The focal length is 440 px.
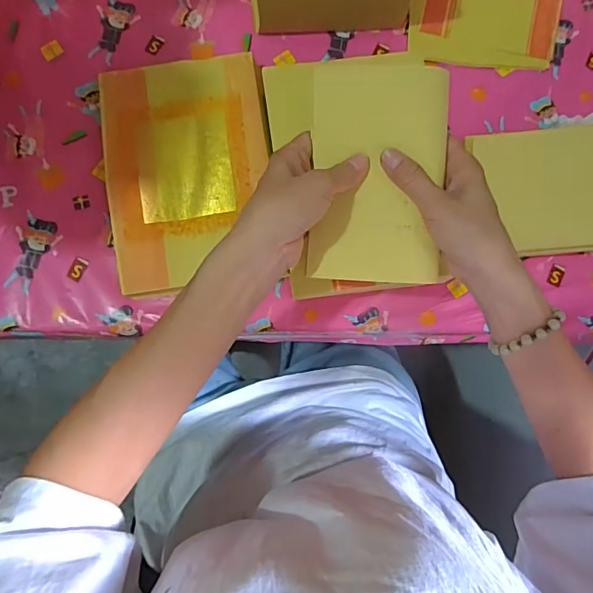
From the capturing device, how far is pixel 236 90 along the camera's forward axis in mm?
443

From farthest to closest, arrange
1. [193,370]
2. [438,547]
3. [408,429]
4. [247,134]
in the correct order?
[408,429] > [247,134] > [193,370] > [438,547]

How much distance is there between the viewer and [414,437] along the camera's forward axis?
558 millimetres

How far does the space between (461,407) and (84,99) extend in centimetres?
94.9

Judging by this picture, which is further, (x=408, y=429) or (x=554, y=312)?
(x=408, y=429)

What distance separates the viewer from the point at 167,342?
0.927 feet

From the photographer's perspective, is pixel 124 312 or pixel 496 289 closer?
pixel 496 289

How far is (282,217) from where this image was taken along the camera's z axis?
28.9cm

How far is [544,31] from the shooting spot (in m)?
0.473

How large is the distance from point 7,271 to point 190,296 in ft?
0.904

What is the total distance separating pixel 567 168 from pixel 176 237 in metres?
0.414

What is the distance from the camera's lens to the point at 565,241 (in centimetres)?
46.4

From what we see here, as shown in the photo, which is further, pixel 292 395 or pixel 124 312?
pixel 292 395

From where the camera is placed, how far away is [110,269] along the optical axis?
453 mm

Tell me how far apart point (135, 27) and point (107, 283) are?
284 mm

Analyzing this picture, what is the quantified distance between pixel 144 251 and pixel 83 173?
0.113 m

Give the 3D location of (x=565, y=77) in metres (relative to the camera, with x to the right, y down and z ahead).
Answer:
(0.308, -0.250, 0.471)

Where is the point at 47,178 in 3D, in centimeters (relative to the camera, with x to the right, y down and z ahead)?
(-25.3, -12.1, 45.5)

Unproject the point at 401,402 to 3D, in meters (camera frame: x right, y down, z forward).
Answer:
(0.144, 0.143, 0.595)

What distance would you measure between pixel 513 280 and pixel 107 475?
0.984 ft

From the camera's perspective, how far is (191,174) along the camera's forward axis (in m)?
0.436

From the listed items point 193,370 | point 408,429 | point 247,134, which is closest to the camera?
point 193,370

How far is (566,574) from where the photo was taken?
11.49 inches
